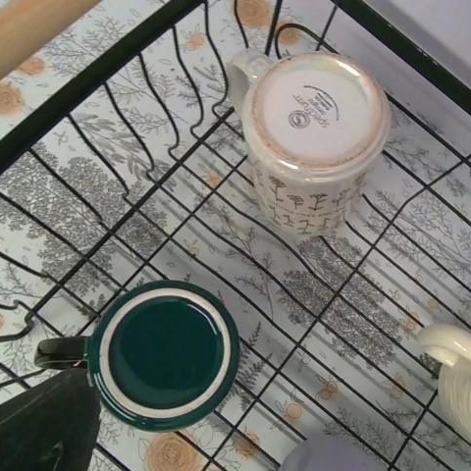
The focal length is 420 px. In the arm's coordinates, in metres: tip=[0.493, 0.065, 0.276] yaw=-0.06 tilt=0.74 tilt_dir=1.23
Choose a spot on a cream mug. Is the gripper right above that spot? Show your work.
Cream mug: pixel (310, 102)
Where the gripper would land: (238, 366)
Error right in the image ~ 0.034 m
Error up in the image ~ 0.149 m
Image right, in the arm's axes = (cos(yaw), sin(yaw)) = (cos(-0.06), sin(-0.06)) = (0.998, -0.060)
Image up, in the arm's axes = (-sin(yaw), cos(yaw)) = (0.060, 0.998)
Move = error right * image right + error up * image up = 0.034 * (0.998, -0.060) + 0.149 * (0.060, 0.998) = (0.043, 0.147) m
Target = tip + move = (0.493, 0.065) + (0.043, 0.147) = (0.536, 0.212) m
Distance to move = sqrt(0.043**2 + 0.147**2) = 0.153 m
Lined up (within 0.02 m)? 0.153 >= 0.02, so no
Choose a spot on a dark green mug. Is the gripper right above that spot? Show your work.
Dark green mug: pixel (159, 350)
Where the gripper would land: (238, 366)
Error right in the image ~ -0.044 m
Error up in the image ~ 0.007 m
Image right, in the arm's axes = (cos(yaw), sin(yaw)) = (cos(-0.06), sin(-0.06)) = (0.998, -0.060)
Image up, in the arm's axes = (-sin(yaw), cos(yaw)) = (0.060, 0.998)
Move = error right * image right + error up * image up = -0.044 * (0.998, -0.060) + 0.007 * (0.060, 0.998) = (-0.043, 0.010) m
Target = tip + move = (0.493, 0.065) + (-0.043, 0.010) = (0.450, 0.075) m
Distance to move = sqrt((-0.043)**2 + 0.010**2) = 0.044 m
Lined up (within 0.02 m)? 0.044 >= 0.02, so no
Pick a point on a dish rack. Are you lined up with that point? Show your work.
Dish rack: pixel (159, 220)
Where the gripper would land: (238, 366)
Error right in the image ~ -0.061 m
Error up in the image ~ 0.116 m
Image right, in the arm's axes = (cos(yaw), sin(yaw)) = (cos(-0.06), sin(-0.06)) = (0.998, -0.060)
Image up, in the arm's axes = (-sin(yaw), cos(yaw)) = (0.060, 0.998)
Move = error right * image right + error up * image up = -0.061 * (0.998, -0.060) + 0.116 * (0.060, 0.998) = (-0.054, 0.119) m
Target = tip + move = (0.493, 0.065) + (-0.054, 0.119) = (0.439, 0.184) m
Distance to move = sqrt((-0.054)**2 + 0.119**2) = 0.131 m
Lined up (within 0.02 m)? 0.131 >= 0.02, so no
